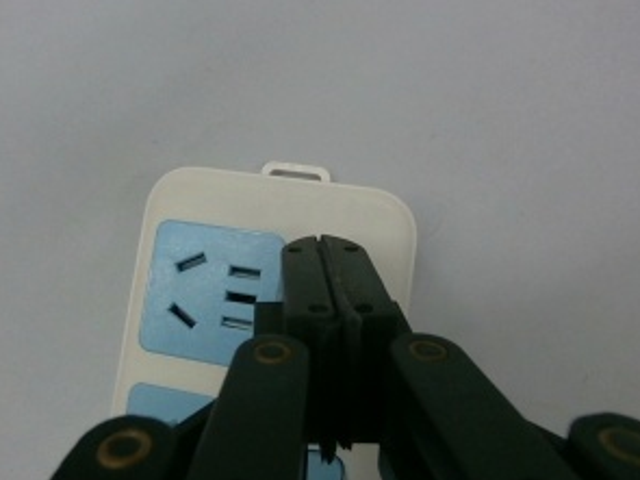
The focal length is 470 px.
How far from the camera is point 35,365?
0.148 meters

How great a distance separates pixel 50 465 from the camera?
0.474 feet

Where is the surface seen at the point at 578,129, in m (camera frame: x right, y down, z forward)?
(0.076, -0.033, 0.146)

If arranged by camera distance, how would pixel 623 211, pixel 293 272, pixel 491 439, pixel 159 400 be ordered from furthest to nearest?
pixel 623 211
pixel 159 400
pixel 293 272
pixel 491 439

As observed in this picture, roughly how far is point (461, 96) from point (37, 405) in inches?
6.61

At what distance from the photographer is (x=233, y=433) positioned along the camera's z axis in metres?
0.054

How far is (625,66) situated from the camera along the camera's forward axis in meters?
0.147

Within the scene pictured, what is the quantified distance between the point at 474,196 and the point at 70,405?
0.144 meters

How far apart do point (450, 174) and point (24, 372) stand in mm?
152

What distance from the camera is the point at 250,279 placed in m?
0.117

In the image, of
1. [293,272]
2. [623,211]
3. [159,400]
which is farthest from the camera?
[623,211]

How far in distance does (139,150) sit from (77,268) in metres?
0.045

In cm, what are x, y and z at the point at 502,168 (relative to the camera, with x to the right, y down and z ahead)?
(5.4, -2.1, 14.6)

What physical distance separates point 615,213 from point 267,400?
0.126 metres

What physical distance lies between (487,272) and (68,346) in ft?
0.441

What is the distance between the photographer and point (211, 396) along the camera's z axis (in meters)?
0.115

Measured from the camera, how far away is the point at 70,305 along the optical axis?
150 mm

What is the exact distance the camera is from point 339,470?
4.03 inches

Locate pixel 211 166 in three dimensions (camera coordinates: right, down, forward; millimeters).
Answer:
(-36, -24, 151)

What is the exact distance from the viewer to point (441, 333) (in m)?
0.142

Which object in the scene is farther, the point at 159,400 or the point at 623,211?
the point at 623,211

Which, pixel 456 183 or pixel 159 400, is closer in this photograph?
pixel 159 400

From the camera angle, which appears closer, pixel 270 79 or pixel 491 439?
pixel 491 439
